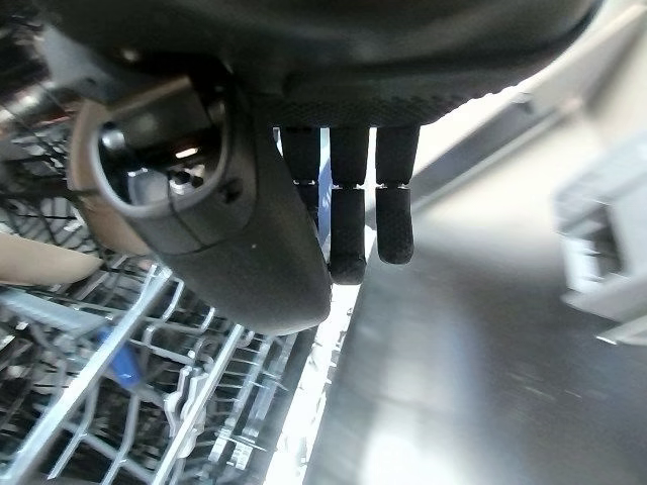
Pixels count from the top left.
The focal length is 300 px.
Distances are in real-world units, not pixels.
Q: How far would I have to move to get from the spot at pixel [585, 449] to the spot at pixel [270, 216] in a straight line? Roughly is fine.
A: 25 cm.
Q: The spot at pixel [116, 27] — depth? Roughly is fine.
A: 4 cm.
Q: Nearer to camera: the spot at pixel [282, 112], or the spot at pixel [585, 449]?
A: The spot at pixel [282, 112].
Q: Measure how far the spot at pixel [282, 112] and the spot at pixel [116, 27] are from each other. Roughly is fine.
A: 3 cm.
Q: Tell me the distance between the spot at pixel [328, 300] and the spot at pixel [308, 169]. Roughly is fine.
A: 6 cm.
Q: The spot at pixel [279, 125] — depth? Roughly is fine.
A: 7 cm.
